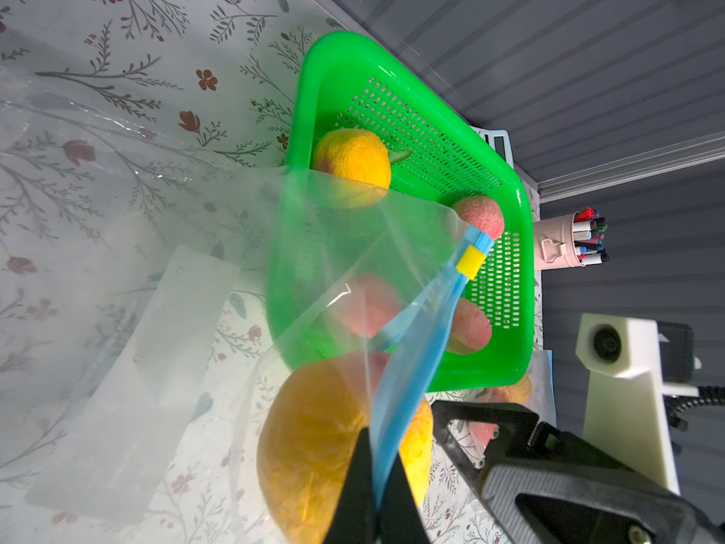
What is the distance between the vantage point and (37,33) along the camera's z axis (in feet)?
0.660

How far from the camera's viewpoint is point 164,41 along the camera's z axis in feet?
0.799

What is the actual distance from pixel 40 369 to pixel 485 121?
632mm

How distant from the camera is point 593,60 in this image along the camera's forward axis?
40.8 centimetres

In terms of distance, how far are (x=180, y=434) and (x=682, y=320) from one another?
79.4 cm

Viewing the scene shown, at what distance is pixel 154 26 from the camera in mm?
241

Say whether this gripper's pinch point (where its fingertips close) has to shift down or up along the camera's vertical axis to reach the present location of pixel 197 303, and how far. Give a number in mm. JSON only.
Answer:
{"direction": "up", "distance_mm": 27}

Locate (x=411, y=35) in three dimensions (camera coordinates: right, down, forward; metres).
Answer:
(0.066, -0.294, 0.399)

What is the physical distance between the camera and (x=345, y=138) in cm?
24.6

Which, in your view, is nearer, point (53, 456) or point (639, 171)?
point (53, 456)

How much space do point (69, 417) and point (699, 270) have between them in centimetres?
87.5

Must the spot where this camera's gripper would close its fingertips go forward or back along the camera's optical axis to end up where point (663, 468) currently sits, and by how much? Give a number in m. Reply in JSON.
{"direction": "forward", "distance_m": 0.034}

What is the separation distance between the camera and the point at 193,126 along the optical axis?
252 millimetres

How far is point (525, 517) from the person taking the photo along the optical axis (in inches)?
4.71

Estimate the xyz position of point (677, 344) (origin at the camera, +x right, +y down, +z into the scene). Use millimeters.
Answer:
(155, 33, 141)

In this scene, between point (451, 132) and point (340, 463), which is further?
point (451, 132)

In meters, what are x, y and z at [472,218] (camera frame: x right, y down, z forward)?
(0.146, -0.066, 0.395)

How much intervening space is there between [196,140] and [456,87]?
1.325 ft

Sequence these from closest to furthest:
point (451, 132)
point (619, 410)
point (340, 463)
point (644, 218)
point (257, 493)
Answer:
point (340, 463)
point (619, 410)
point (257, 493)
point (451, 132)
point (644, 218)

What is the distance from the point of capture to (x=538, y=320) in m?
0.647

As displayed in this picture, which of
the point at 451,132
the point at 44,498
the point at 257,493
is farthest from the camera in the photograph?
the point at 451,132

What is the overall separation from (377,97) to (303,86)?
0.090 metres

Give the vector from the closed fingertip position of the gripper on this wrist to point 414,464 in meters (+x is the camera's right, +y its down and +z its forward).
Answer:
(0.012, 0.012, 0.009)

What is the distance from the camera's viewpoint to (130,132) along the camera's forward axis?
227 mm

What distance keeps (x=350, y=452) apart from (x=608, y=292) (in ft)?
2.479

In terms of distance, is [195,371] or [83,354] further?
[195,371]

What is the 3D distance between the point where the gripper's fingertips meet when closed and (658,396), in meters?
0.140
